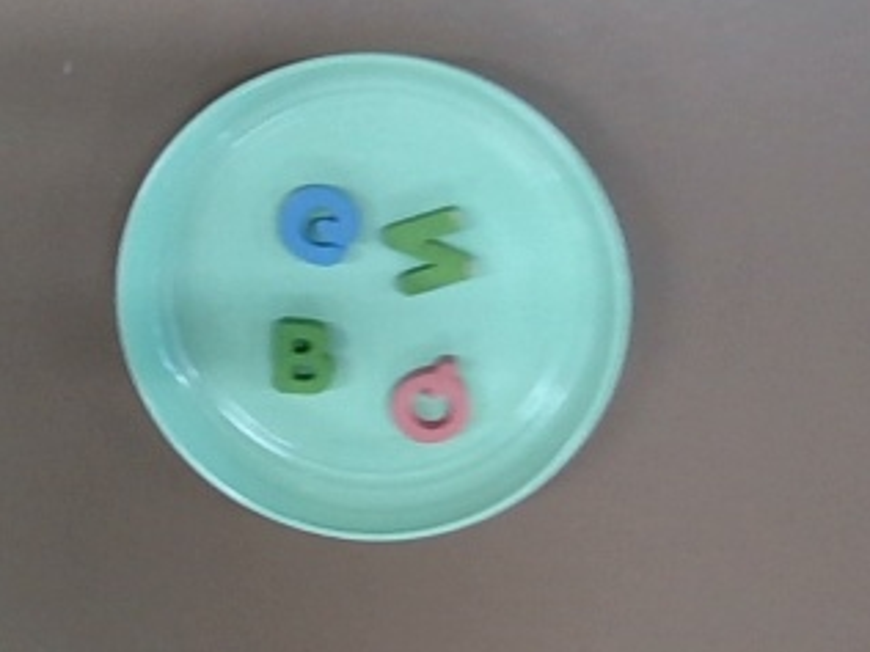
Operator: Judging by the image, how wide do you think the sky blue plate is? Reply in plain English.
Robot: Close to 198mm.
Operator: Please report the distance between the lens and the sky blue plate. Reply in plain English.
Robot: It's 443mm away.
